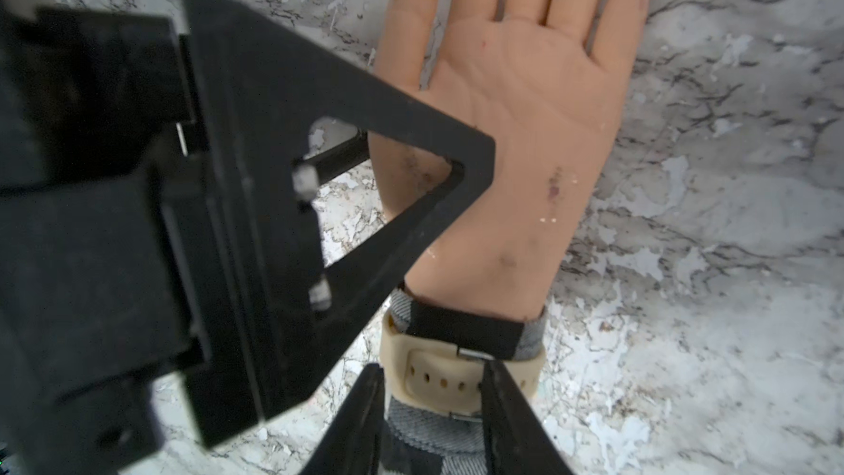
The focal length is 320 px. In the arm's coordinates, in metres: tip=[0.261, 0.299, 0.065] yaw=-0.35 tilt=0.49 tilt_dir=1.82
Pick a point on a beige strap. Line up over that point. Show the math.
Beige strap: pixel (440, 380)
Going straight down, the gripper lands at: (461, 307)
Offset right in the image ≈ 0.003 m
Offset up in the image ≈ -0.002 m
Image right, in the arm's axes = (cos(yaw), sin(yaw)) = (cos(-0.35), sin(-0.35)) = (0.939, -0.343)
Image up, in the arm's axes = (-sin(yaw), cos(yaw)) = (0.343, 0.939)
Move = offset right × image right + offset up × image up = 0.003 × (0.939, -0.343) + (-0.002) × (0.343, 0.939) = (0.002, -0.003) m
Target = tip + move = (0.261, 0.299) + (0.002, -0.003) = (0.263, 0.296) m
Length of the move = √(0.002² + (-0.003)²) = 0.004 m
Lined up before moving (within 0.02 m)? 0.004 < 0.02, so yes
